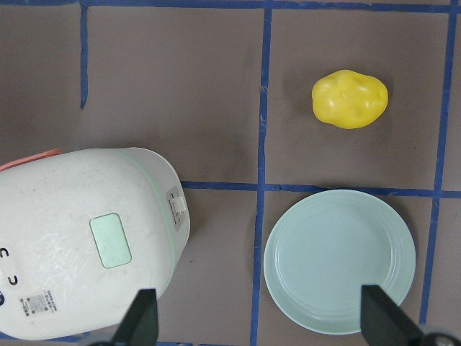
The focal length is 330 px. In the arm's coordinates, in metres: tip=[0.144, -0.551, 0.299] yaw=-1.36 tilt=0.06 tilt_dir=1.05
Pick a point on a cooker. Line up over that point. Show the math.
Cooker: pixel (86, 244)
Where the gripper would land: (251, 203)
Gap right in the picture ≈ -0.142 m
Gap up in the picture ≈ -0.007 m
Picture right, in the arm's axes = (cos(yaw), sin(yaw)) = (cos(-1.36), sin(-1.36)) = (0.209, -0.978)
Picture up, in the arm's axes = (-sin(yaw), cos(yaw)) = (0.978, 0.209)
Move = gap right × picture right + gap up × picture up = -0.142 × (0.209, -0.978) + (-0.007) × (0.978, 0.209) = (-0.037, 0.137) m
Goal = tip + move = (0.144, -0.551) + (-0.037, 0.137) = (0.107, -0.414) m
Length of the move = √((-0.037)² + 0.137²) = 0.142 m
Lined up already (within 0.02 m)? 0.142 ≥ 0.02, so no
